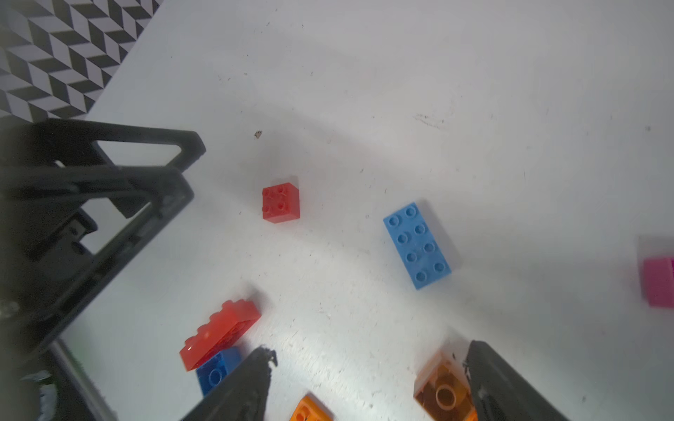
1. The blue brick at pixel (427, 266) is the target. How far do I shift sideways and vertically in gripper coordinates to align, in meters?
Right 0.054 m and down 0.029 m
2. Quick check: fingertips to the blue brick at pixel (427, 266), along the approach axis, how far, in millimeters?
About 93 mm
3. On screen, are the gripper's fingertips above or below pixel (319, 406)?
Above
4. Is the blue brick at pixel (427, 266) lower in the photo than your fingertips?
No
